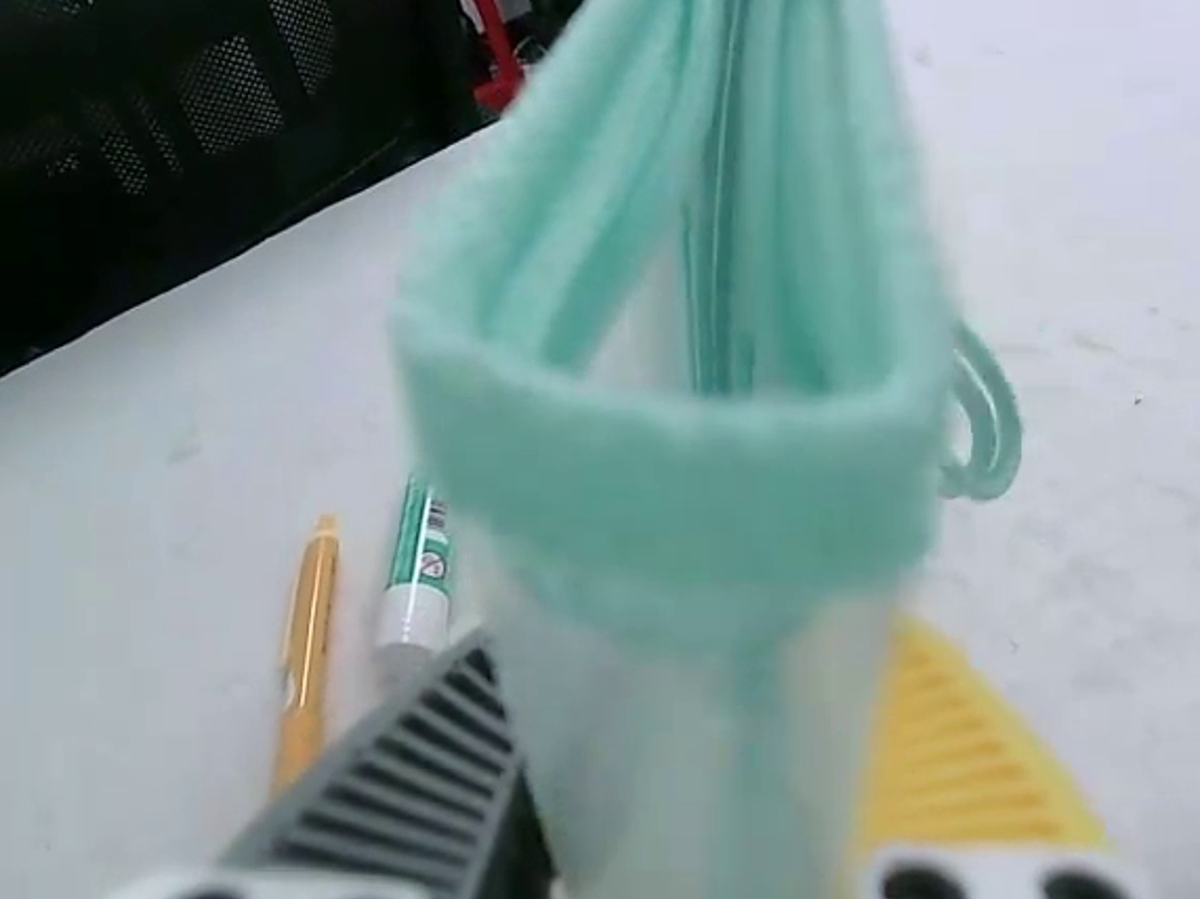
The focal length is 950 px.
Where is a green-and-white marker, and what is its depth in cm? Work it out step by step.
Location: (419, 597)
Edges: (388, 576), (450, 588)
Size in the image = sqrt((450 - 388)**2 + (588 - 576)**2) = 63 px
Actual size ~ 1.9 cm
Depth = focal length * actual size / size in the image = 950 * 1.9 / 63 = 28.7 cm
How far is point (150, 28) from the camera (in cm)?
49.1
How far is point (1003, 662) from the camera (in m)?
0.260
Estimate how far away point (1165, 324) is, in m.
0.341
